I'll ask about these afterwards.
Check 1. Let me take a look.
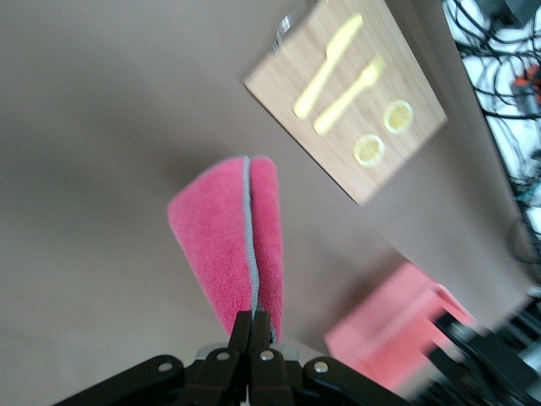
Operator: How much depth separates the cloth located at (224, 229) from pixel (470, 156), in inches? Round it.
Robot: 21 in.
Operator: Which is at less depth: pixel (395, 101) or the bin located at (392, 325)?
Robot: Pixel (395, 101).
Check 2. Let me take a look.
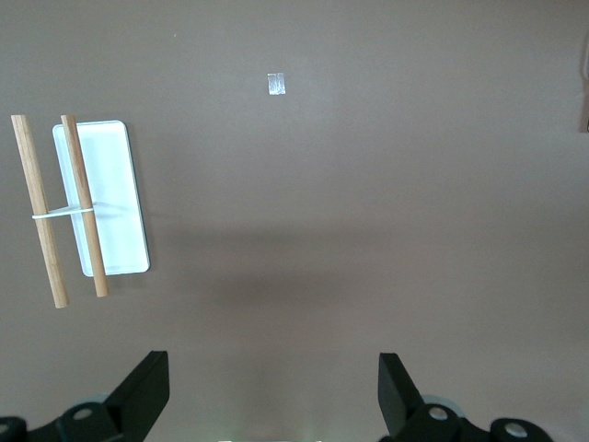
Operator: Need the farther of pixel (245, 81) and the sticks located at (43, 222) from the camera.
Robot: Pixel (245, 81).
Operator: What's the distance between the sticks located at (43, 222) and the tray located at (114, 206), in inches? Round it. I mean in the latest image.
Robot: 5 in.
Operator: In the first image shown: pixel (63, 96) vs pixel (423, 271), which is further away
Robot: Pixel (423, 271).
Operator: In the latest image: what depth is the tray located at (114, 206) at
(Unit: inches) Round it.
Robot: 22 in.
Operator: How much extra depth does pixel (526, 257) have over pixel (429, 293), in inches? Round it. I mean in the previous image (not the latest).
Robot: 9 in.
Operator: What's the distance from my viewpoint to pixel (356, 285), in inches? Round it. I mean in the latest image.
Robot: 24 in.
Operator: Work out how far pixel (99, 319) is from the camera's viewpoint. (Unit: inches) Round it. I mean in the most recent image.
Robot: 24 in.
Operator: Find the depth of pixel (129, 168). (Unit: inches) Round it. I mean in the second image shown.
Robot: 22 in.
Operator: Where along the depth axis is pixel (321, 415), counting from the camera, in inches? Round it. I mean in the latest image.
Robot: 26 in.
